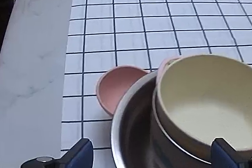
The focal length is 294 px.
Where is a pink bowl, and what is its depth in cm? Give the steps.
Location: (113, 87)
Edge pixels: (99, 104), (132, 65)
Size in the image = √((132 − 99)² + (104 − 65)²) = 51 px
Actual size ≈ 5.9 cm
Distance = focal length × actual size / size in the image = 294 × 5.9 / 51 = 34.0 cm
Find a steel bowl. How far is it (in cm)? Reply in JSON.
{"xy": [132, 158], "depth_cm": 26.3}
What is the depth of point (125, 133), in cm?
27.1
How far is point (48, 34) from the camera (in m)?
0.454
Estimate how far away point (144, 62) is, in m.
0.429
